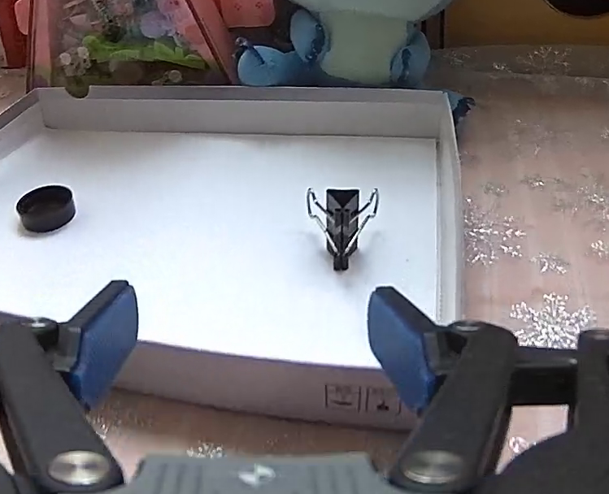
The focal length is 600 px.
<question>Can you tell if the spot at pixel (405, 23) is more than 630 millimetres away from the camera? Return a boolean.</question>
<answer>False</answer>
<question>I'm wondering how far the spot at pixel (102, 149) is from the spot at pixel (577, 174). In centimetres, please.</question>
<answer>31.1 centimetres.</answer>
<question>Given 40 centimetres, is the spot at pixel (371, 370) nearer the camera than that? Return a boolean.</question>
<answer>True</answer>
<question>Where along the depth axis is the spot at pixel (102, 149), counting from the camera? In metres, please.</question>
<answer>0.396 metres.</answer>
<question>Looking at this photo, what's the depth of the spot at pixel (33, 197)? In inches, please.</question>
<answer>12.9 inches.</answer>
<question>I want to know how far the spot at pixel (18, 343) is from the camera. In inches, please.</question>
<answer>3.3 inches.</answer>
